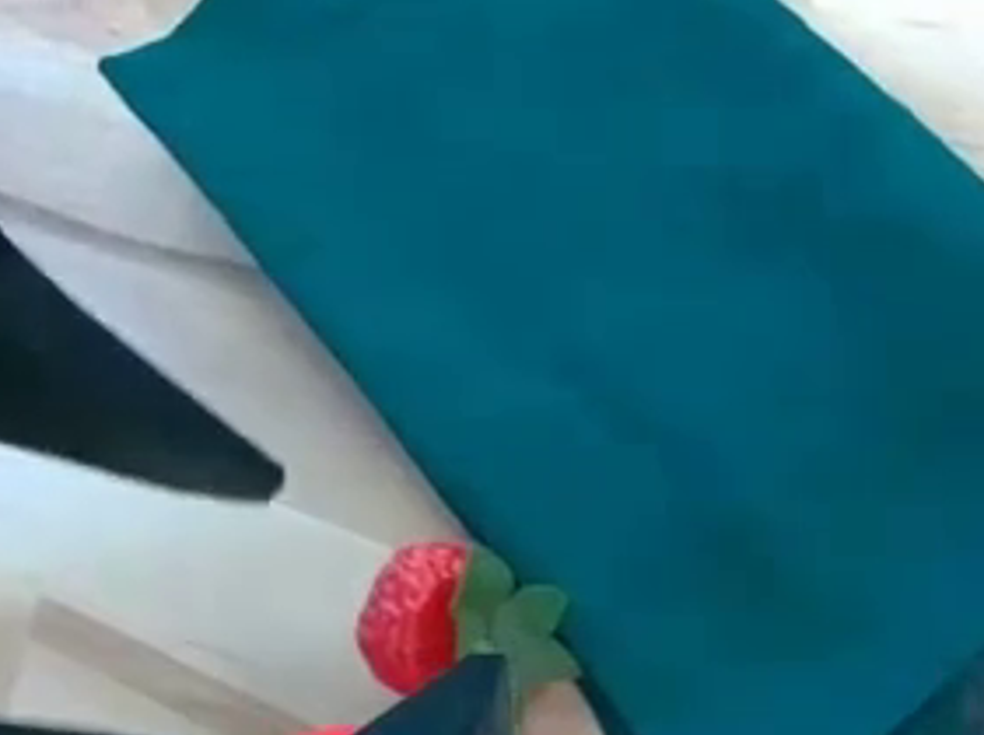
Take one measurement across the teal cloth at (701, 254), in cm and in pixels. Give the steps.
True size ≈ 11.5 cm
Opposite edges: (440, 496), (880, 90)
Apparent size = sqrt((880 - 440)^2 + (496 - 90)^2) = 599 px
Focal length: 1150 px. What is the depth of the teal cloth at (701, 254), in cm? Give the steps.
Depth = focal length * true size / apparent size = 1150 * 11.5 / 599 = 22.1 cm
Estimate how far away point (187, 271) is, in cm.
27.9
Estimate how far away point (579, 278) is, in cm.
23.0
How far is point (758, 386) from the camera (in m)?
0.214
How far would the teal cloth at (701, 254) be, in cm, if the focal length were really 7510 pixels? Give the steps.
Depth = focal length * true size / apparent size = 7510 * 11.5 / 599 = 144.2 cm
